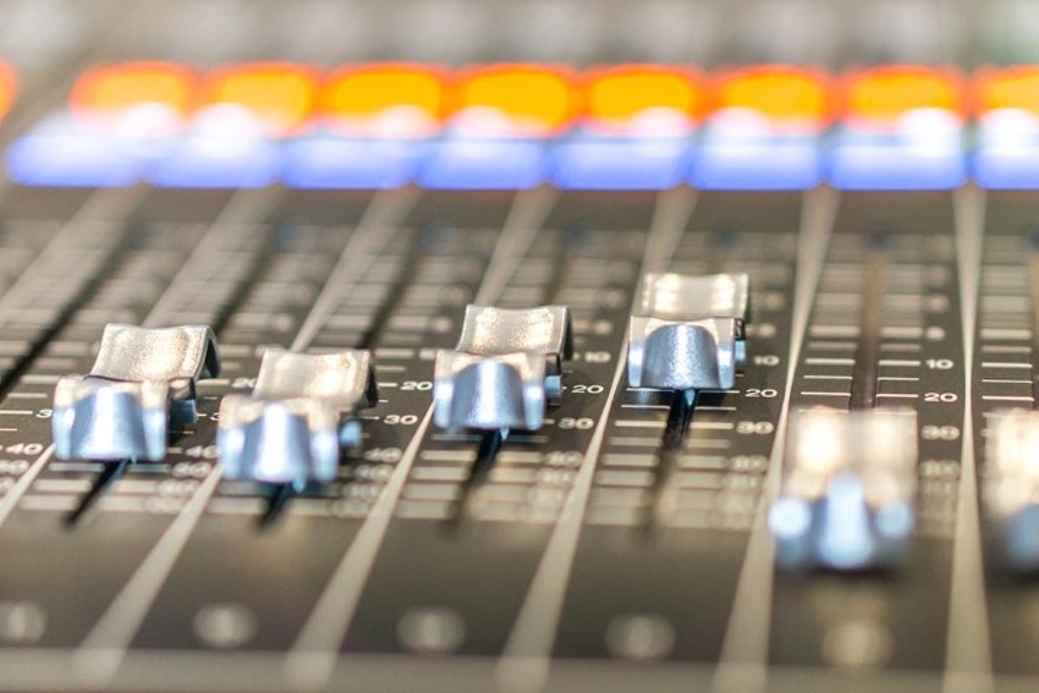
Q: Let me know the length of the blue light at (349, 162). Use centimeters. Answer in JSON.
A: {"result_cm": 2.1}
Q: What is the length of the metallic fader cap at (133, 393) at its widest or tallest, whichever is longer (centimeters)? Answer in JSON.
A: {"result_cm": 2.3}
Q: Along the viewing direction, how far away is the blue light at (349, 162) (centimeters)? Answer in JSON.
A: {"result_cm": 36.6}
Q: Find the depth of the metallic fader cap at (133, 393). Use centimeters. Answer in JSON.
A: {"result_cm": 27.7}
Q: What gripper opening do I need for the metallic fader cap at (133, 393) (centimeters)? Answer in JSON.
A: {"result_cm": 1.4}
